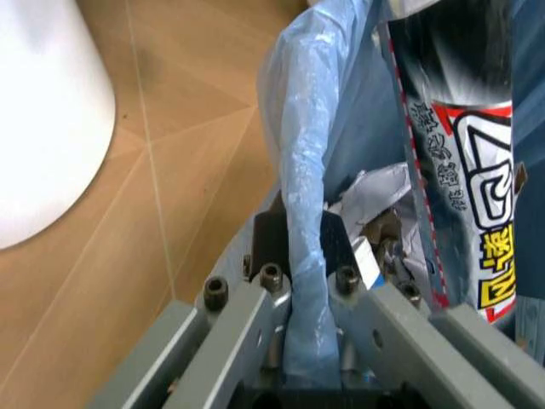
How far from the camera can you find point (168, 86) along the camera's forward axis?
53.3cm

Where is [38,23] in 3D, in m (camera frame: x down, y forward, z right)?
(-0.158, 0.315, -0.267)

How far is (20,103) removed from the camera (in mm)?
314

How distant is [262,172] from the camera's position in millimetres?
486

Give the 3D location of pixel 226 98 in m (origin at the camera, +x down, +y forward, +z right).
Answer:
(-0.156, 0.532, -0.083)

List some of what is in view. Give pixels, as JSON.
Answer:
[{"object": "light-blue bag", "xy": [304, 256]}]

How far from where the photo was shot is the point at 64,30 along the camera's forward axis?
1.172 ft

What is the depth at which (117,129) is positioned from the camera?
496 mm

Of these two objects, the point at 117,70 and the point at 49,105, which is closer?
the point at 49,105

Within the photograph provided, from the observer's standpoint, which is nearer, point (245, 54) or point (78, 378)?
point (78, 378)

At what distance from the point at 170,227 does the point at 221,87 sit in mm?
232

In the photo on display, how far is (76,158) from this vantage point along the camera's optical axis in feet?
1.35

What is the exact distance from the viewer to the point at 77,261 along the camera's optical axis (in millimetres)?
420

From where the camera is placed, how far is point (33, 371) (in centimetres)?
37.1

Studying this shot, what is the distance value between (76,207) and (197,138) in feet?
0.70

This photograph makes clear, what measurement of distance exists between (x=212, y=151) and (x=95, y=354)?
292 mm

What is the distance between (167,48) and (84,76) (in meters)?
0.20

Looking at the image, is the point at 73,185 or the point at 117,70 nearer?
the point at 73,185
